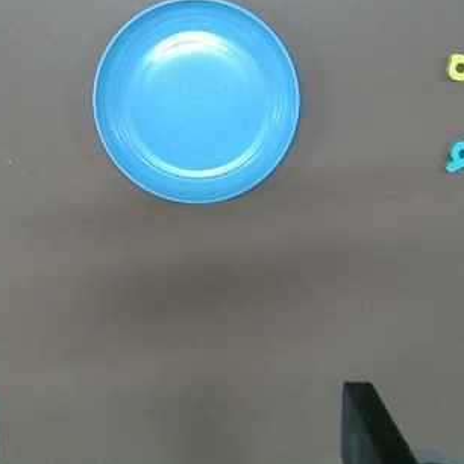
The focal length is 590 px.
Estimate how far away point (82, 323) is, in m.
0.636
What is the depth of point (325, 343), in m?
0.637
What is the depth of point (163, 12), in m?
0.556
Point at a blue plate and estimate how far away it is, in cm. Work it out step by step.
Pixel: (194, 97)
Edge pixels: (93, 100), (297, 100)
Span in pixels = 297 − 93 = 204 px
Physical span ≈ 19.7 cm
Depth = focal length × physical span / span in pixels = 590 × 19.7 / 204 = 57.0 cm
